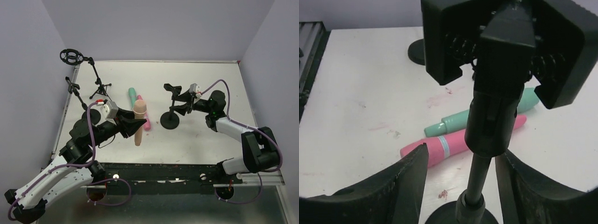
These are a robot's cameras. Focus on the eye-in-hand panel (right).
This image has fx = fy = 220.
**By how much, and which way, is the stand at (498, 63) off to the side of the gripper? No need to be exact.**
14 mm to the right

**Work out how far the stand at (498, 63) is from the camera's viewpoint. No need to be exact.**
61 mm

